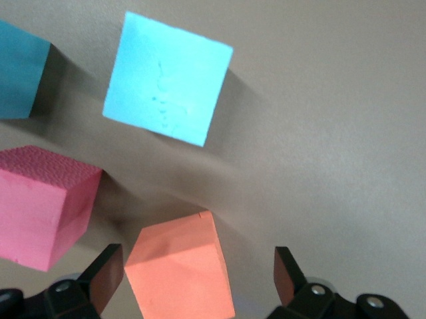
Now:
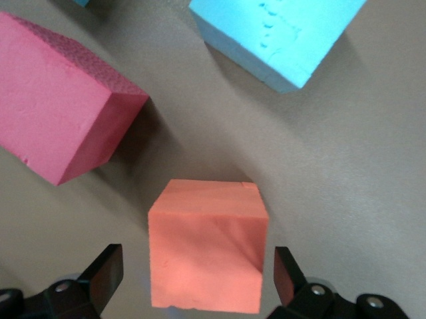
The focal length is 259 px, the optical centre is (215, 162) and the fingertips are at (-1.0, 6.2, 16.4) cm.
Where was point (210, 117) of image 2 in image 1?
[156, 170]
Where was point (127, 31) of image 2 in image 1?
[69, 122]
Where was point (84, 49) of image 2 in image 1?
[38, 151]
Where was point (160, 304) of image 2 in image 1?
out of view
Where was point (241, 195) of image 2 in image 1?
[198, 226]
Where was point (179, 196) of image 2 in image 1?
[148, 244]
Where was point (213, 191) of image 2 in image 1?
[175, 229]
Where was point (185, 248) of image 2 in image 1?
[162, 285]
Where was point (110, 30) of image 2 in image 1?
[55, 126]
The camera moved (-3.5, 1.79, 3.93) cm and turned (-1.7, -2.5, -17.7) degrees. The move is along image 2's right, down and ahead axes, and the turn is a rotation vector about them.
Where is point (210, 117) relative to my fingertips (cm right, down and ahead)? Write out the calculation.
In image 1: (156, 170)
Lens distortion: small
Without the rotation = (156, 170) rotated by (1.7, 2.5, 17.7) degrees = (169, 146)
Shift in x = 169 − 210 = -41 px
Pixels from centre = 169 − 215 = -46 px
Depth = (focal length × move right − pixels from centre × move ahead) / shift = (259 × (-3.5) − (-46) × 3.93) / (-41) = (-906.5 − (-180.78)) / (-41) = -725.72 / (-41) = 17.7 cm
Right of the camera = (x − centre x) × depth / focal length = (210 − 215) × 17.7 / 259 = -0.3 cm
Down from the camera = (y − centre y) × depth / focal length = (117 − 162) × 17.7 / 259 = -3.1 cm
From the fingertips = (right, down, depth) − fingertips = (-0.3, -3.1, 17.7) − (-1.0, 6.2, 16.4) = (0.7, -9.3, 1.3) cm
Between the fingers? no
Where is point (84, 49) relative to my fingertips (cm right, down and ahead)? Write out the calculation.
In image 1: (38, 151)
Lens distortion: small
Without the rotation = (38, 151) rotated by (1.7, 2.5, 17.7) degrees = (66, 93)
Shift in y = 93 − 49 = 44 px
Pixels from centre = 93 − 162 = -69 px
Depth = (focal length × move down − pixels from centre × move ahead) / shift = (259 × 1.79 − (-69) × 3.93) / 44 = (463.61 − (-271.17)) / 44 = 734.78 / 44 = 16.7 cm
Right of the camera = (x − centre x) × depth / focal length = (84 − 215) × 16.7 / 259 = -8.4 cm
Down from the camera = (y − centre y) × depth / focal length = (49 − 162) × 16.7 / 259 = -7.3 cm
From the fingertips = (right, down, depth) − fingertips = (-8.4, -7.3, 16.7) − (-1.0, 6.2, 16.4) = (-7.4, -13.5, 0.3) cm
Between the fingers? no
